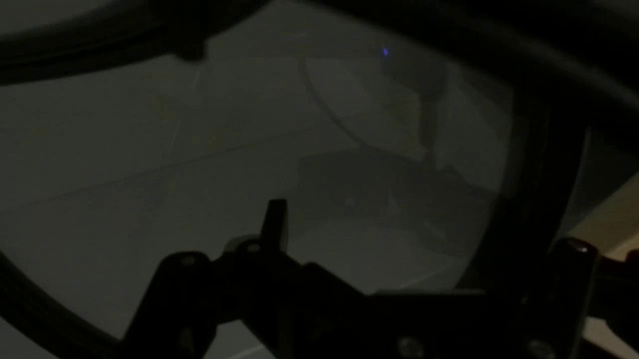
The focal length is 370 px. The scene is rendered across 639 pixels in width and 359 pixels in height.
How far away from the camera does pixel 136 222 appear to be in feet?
1.22

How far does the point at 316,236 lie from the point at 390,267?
0.08 metres

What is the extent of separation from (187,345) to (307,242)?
0.29 meters

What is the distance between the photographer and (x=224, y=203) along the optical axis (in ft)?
1.28

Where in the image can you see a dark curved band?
[539, 189]

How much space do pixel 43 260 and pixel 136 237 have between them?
8.2 cm

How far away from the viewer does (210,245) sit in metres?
0.36

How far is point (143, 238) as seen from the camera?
1.190 ft

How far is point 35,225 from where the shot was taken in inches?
14.25

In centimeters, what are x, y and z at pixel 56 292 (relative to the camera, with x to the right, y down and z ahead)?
(-23.9, 10.2, 33.0)

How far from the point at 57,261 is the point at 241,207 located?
0.577ft

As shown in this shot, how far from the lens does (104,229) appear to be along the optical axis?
365 millimetres

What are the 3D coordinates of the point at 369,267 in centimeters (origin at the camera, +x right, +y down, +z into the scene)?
(4.7, 8.8, 36.8)

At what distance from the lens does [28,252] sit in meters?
0.35

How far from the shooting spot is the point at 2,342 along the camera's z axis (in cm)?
29.7

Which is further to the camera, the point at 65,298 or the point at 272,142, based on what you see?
the point at 272,142
